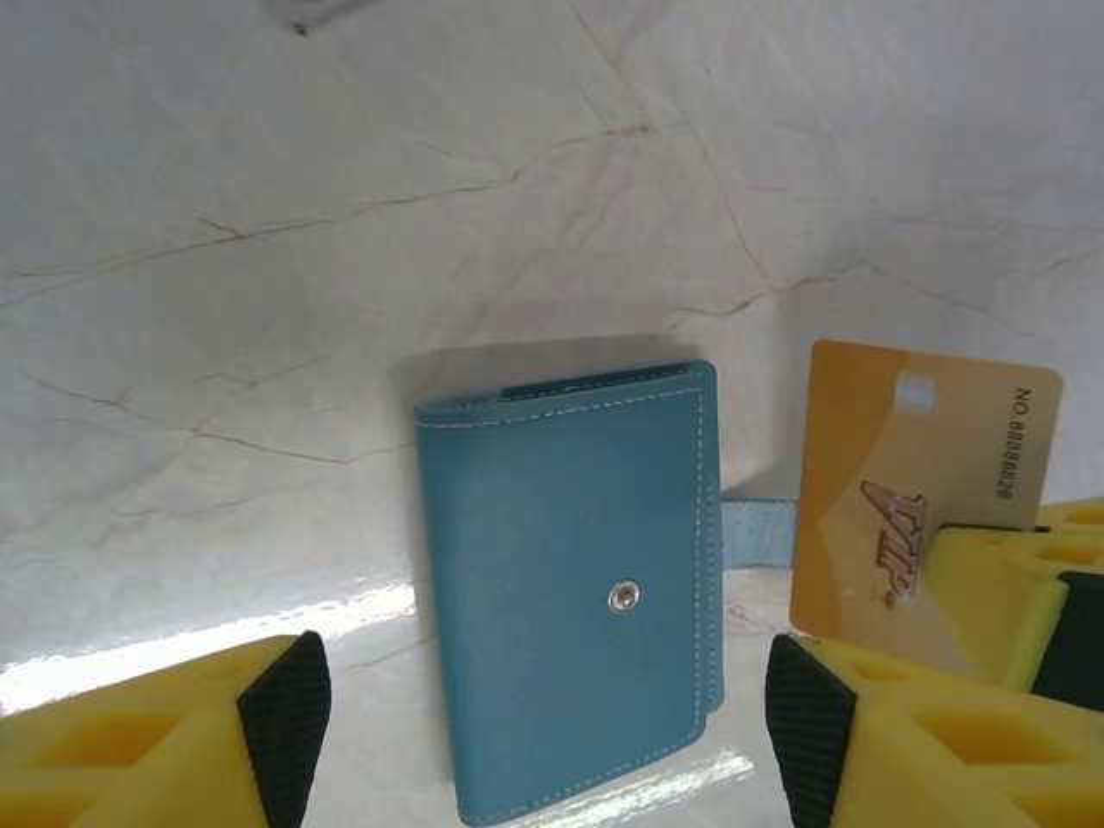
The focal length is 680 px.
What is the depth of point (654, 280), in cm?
17.2
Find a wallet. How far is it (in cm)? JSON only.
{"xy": [573, 490], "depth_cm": 15.5}
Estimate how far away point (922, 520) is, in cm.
16.0
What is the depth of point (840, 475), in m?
0.18
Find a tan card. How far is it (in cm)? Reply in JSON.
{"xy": [922, 440], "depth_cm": 15.6}
